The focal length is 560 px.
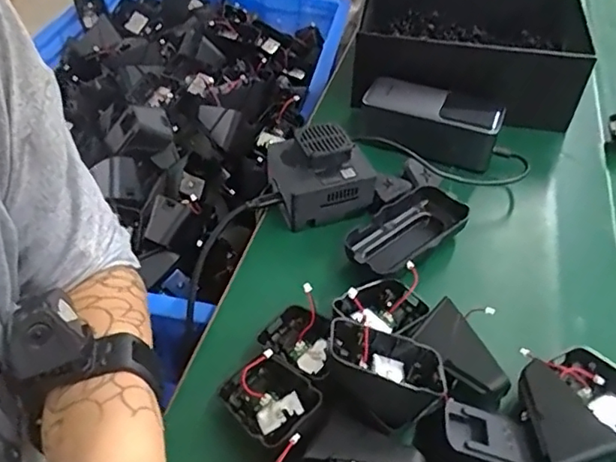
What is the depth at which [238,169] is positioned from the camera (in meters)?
0.580

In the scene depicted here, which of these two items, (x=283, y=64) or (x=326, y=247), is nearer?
(x=326, y=247)

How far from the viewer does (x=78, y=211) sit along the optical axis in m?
0.317

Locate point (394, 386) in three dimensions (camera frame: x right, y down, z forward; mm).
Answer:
(47, 85, 305)

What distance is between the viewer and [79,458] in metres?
0.236

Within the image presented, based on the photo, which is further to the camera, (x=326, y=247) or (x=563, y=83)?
(x=563, y=83)

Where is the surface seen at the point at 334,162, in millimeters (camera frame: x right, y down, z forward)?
(22, -57, 467)

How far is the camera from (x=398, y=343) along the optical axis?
0.345 metres

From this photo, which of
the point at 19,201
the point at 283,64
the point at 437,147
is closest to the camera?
the point at 19,201

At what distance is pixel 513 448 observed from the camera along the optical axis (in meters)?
0.324

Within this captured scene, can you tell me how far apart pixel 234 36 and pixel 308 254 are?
419 millimetres

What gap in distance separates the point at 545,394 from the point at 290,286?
0.193 m

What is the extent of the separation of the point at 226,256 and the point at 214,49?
1.126ft

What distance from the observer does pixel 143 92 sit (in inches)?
25.16

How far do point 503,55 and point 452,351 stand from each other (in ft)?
1.137

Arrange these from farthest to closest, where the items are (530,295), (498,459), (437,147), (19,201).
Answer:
(437,147) > (530,295) > (498,459) > (19,201)

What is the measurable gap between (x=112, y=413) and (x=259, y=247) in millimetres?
233

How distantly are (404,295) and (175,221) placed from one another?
0.738 ft

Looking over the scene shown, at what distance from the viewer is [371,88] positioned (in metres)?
0.555

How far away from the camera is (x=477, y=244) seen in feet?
1.642

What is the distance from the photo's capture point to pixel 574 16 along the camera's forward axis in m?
0.631

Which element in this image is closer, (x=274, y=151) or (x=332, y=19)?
(x=274, y=151)

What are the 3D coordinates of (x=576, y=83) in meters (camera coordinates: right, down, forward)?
(0.263, -0.145, 0.549)
